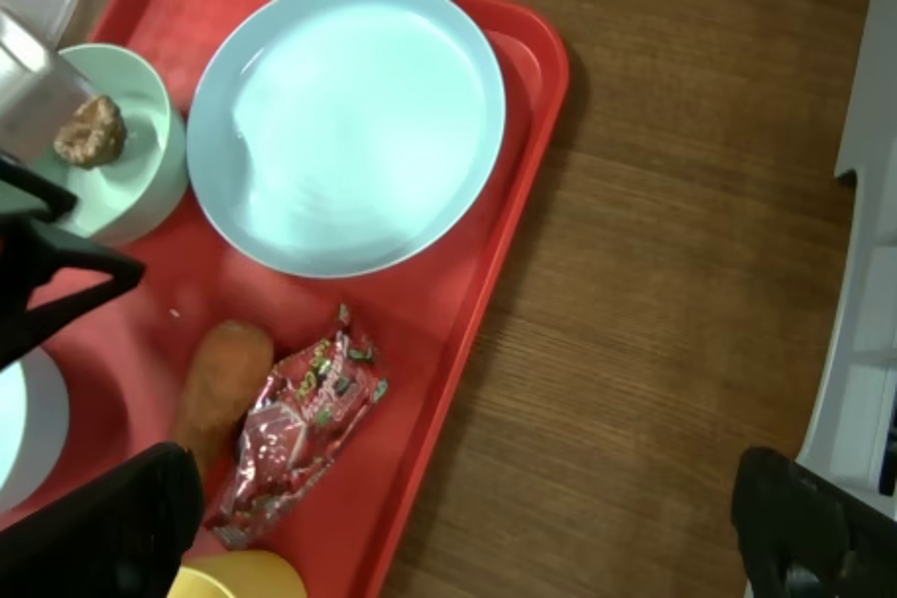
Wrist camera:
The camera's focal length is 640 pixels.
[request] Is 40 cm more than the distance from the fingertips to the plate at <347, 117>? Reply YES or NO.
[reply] YES.
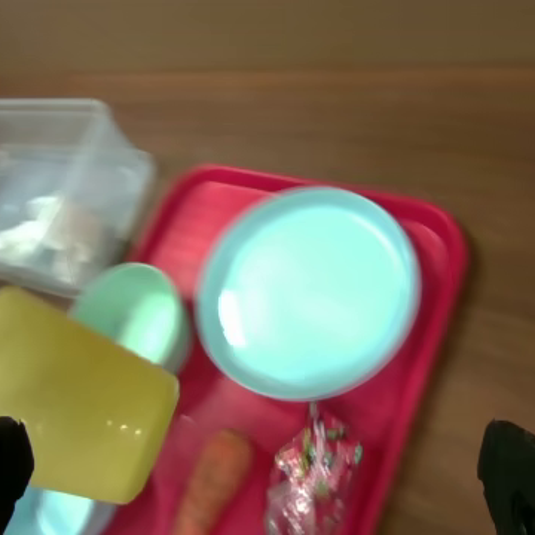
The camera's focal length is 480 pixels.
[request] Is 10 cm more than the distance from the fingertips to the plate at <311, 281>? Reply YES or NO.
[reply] NO.
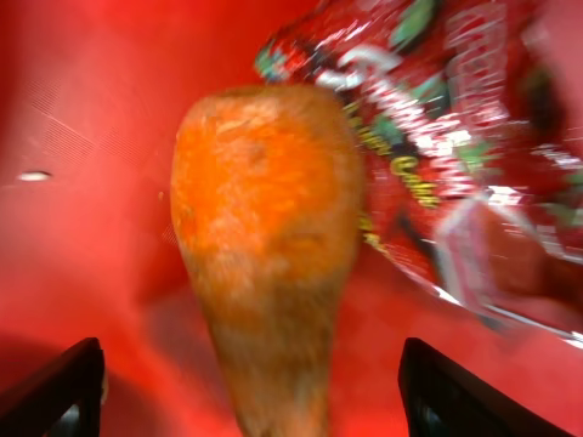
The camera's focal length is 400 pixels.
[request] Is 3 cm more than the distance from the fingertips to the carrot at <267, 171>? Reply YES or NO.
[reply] NO.
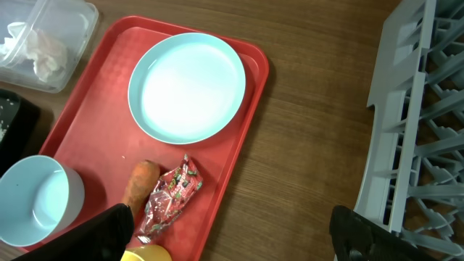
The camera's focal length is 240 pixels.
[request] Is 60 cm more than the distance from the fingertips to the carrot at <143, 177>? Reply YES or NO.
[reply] YES.
